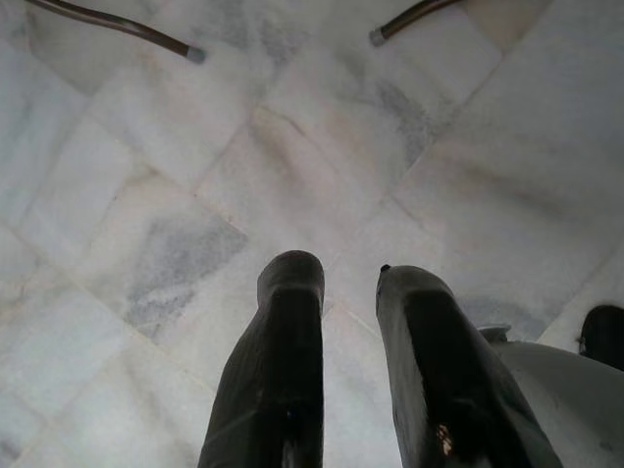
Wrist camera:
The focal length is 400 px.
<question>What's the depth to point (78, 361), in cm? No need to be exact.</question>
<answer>around 73 centimeters</answer>
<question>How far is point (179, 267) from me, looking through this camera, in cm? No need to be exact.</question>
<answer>around 70 centimeters</answer>
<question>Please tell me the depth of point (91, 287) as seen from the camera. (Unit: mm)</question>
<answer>around 730 millimeters</answer>
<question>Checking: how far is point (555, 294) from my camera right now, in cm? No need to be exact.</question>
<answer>around 61 centimeters</answer>
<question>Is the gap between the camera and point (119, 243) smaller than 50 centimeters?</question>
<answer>no</answer>
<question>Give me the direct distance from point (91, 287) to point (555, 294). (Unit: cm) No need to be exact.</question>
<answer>around 78 centimeters</answer>
